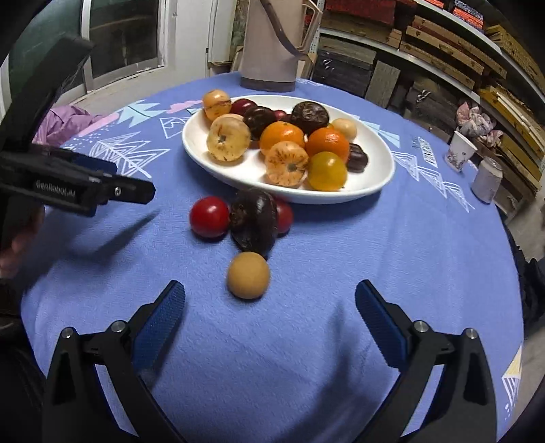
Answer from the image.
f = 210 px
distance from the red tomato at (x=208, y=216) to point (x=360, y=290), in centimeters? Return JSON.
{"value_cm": 10.7}
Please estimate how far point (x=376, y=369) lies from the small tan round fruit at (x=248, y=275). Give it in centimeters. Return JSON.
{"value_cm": 10.8}
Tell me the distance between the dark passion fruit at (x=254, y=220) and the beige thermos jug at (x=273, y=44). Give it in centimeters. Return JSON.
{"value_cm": 48.6}
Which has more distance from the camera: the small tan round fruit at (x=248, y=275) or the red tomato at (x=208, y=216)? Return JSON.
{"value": "red tomato"}
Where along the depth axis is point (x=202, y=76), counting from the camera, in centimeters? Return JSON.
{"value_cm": 123.1}
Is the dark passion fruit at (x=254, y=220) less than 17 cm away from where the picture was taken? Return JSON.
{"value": true}
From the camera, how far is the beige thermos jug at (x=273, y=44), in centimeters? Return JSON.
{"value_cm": 36.3}
